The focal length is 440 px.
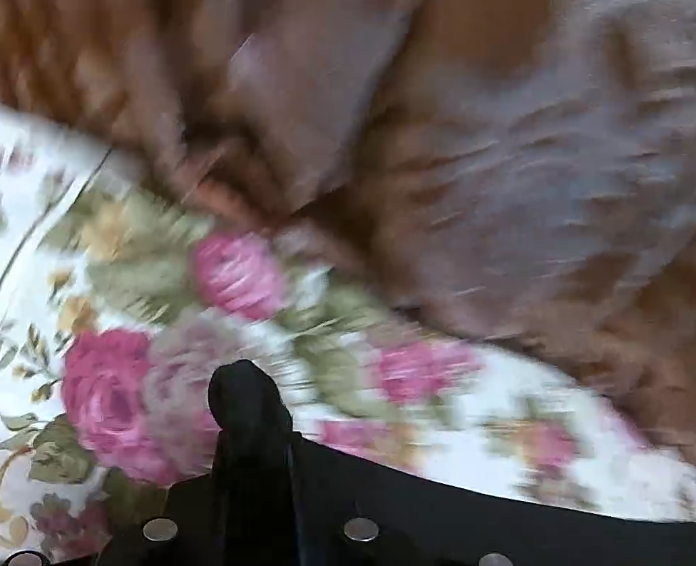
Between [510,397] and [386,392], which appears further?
[510,397]

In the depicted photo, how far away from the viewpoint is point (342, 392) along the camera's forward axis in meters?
0.201

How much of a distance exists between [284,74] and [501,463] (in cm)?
21.7

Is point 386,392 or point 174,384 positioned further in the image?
point 386,392

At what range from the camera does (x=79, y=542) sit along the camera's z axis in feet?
0.366

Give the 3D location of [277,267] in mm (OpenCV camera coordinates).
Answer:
(-38, -9, 235)

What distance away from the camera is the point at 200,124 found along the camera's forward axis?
196 mm

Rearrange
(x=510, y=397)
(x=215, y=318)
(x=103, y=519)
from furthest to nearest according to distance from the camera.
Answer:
(x=510, y=397), (x=215, y=318), (x=103, y=519)

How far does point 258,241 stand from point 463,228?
11.0 centimetres

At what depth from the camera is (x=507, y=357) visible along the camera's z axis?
28.2 centimetres

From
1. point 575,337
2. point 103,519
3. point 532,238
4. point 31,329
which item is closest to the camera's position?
point 103,519

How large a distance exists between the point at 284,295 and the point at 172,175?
0.089 metres

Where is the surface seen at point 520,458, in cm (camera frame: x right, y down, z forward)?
(10.2, 9.4, 22.3)

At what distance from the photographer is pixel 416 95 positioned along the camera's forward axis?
6.71 inches

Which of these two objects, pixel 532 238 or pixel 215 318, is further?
pixel 532 238

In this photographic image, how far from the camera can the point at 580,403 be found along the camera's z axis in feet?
0.945

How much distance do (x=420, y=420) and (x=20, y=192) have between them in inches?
9.03

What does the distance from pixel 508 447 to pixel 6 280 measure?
0.268 metres

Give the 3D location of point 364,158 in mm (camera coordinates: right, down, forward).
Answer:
(10, -60, 207)

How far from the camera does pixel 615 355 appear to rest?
12.48 inches

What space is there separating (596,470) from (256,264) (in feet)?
0.854

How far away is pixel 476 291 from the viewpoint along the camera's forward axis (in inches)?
9.95

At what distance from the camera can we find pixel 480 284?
0.810 feet
